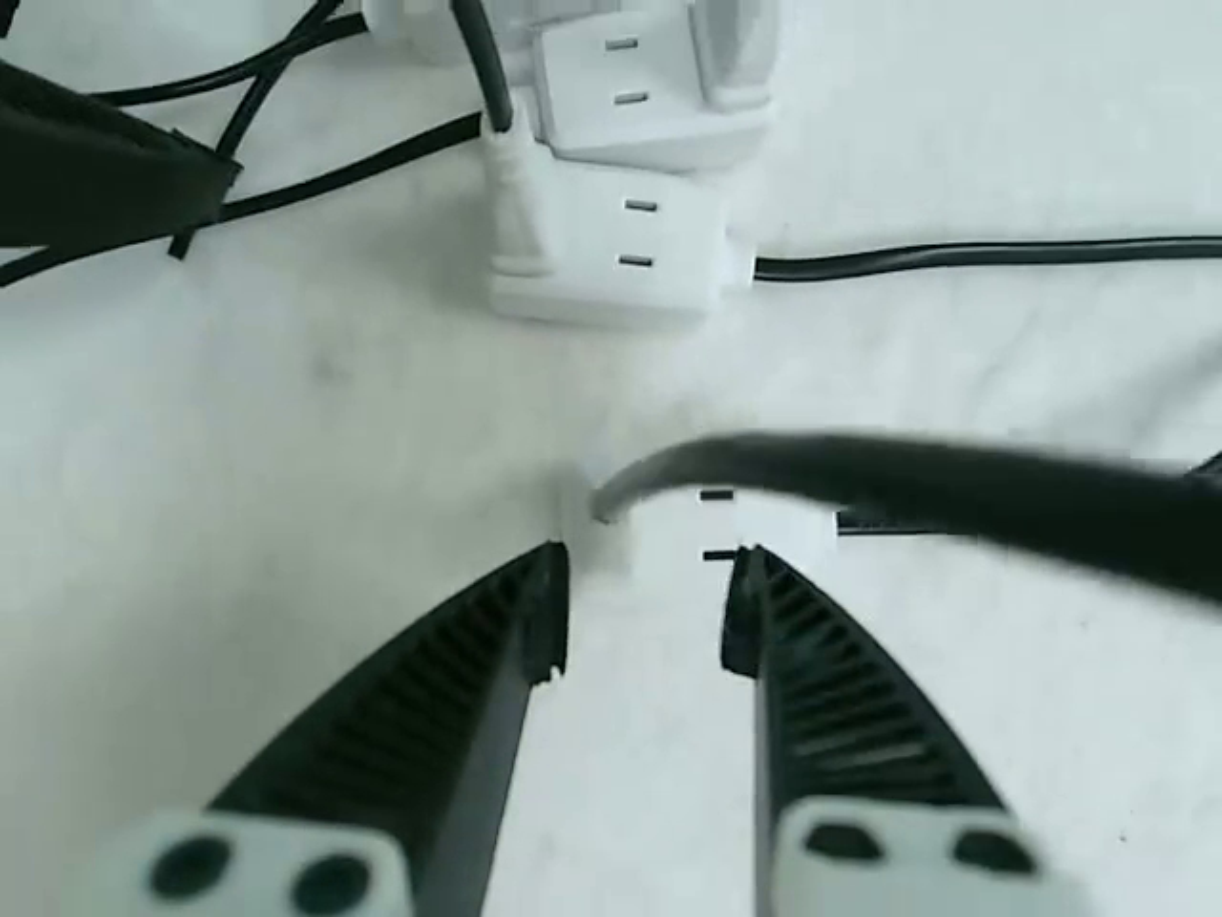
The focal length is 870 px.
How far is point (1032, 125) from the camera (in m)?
0.20
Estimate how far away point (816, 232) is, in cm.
19.3
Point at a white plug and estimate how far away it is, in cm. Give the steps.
Pixel: (646, 90)
Edges: (537, 85), (768, 85)
Size in the image = 768 - 537 = 231 px
Real size: about 4.8 cm
Depth = focal length * real size / size in the image = 870 * 4.8 / 231 = 18.1 cm
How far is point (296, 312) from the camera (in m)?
0.19
